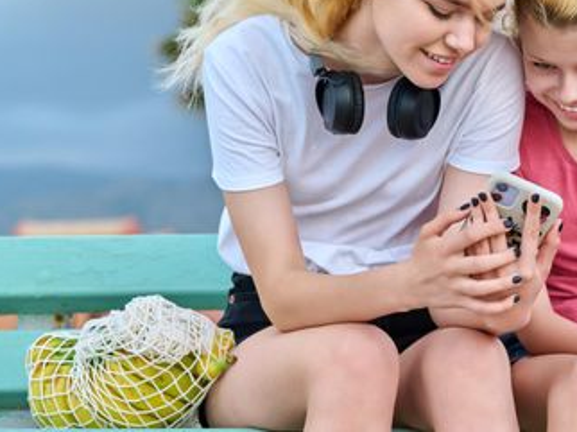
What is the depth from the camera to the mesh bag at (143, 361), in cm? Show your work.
Edge pixels: (26, 359), (234, 359)
Actual size across the line of sight ~ 37.1 cm
Apparent size = 234 - 26 = 208 px
Focal length ~ 1500 px
Distance = focal length * actual size / apparent size = 1500 * 37.1 / 208 = 267.5 cm
